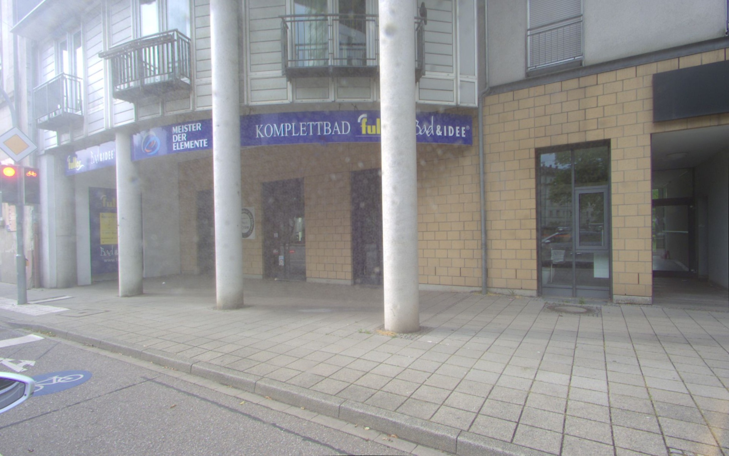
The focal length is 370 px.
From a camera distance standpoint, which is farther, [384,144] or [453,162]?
[453,162]

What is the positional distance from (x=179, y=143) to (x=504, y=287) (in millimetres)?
7718

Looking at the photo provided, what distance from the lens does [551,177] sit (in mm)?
11715

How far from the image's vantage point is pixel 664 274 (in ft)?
35.3

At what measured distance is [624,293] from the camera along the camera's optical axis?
6870 mm

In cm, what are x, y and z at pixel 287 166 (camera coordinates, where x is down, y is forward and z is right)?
(-198, 1126, -235)

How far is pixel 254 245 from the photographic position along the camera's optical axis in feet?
39.5

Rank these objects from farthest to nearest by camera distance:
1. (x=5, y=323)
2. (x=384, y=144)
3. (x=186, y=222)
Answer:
(x=186, y=222), (x=5, y=323), (x=384, y=144)

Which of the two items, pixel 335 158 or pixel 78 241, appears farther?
pixel 78 241

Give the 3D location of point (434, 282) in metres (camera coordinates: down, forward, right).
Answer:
(1.07, 8.79, 1.65)

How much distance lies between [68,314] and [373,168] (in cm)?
707

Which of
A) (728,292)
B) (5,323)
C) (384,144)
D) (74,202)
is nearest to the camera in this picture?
(384,144)

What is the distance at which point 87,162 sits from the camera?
10.3 meters

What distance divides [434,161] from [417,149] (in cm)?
364

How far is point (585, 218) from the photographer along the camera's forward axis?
297 inches

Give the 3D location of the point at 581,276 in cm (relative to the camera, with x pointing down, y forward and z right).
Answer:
(82, 755, 440)

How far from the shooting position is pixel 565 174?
11.2m

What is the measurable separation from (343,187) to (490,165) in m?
3.89

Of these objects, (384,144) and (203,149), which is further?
(203,149)

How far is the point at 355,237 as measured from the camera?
1029 cm

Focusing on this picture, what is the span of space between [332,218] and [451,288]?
3783 mm

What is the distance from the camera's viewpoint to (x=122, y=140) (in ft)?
29.6

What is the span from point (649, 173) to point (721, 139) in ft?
6.35
